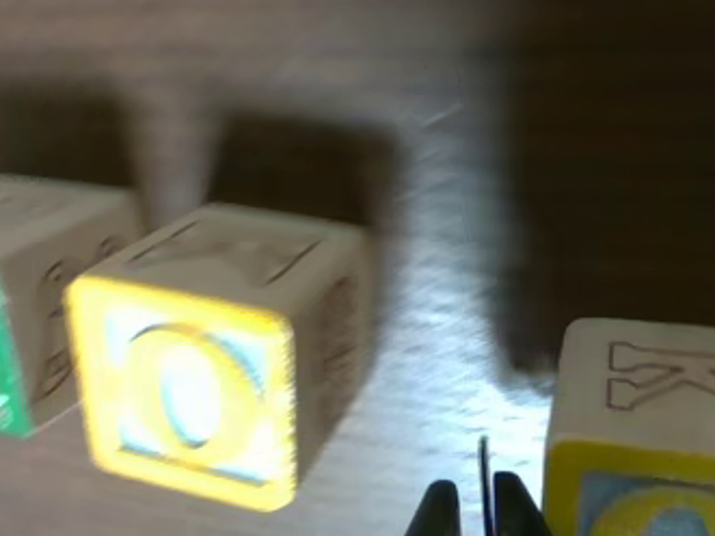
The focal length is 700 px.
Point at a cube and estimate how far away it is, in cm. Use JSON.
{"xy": [219, 316], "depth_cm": 8.2}
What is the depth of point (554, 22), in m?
0.089
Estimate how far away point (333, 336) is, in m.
0.095
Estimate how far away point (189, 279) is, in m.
0.086
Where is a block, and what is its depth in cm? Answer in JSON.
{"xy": [685, 483], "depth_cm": 7.7}
